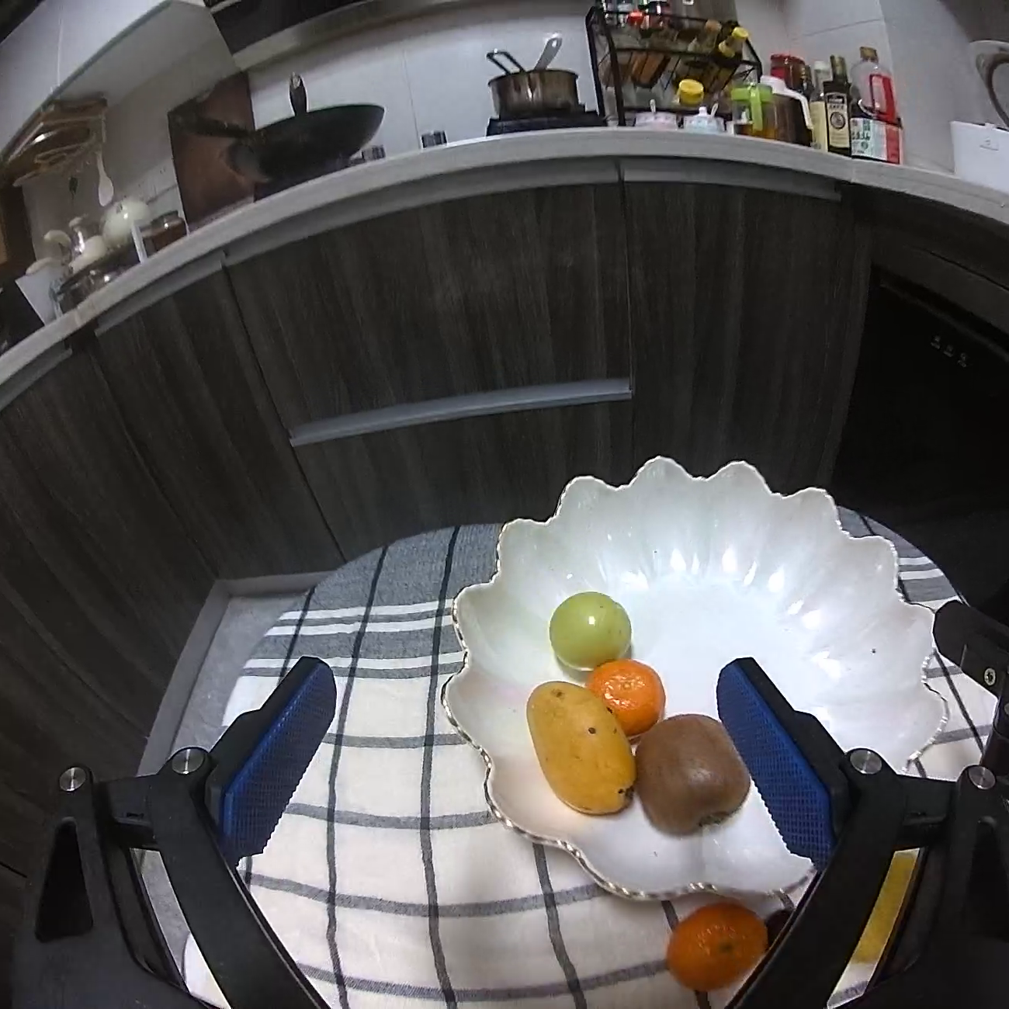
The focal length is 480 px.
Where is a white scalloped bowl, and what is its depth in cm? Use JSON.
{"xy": [723, 569], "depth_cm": 32.3}
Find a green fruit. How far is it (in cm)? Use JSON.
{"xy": [590, 629], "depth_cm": 26.6}
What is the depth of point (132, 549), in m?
0.720
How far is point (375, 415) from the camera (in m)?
0.747
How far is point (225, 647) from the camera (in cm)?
95.2
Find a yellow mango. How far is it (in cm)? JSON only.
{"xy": [580, 744], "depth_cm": 20.6}
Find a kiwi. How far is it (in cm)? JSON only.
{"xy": [693, 779], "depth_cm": 18.7}
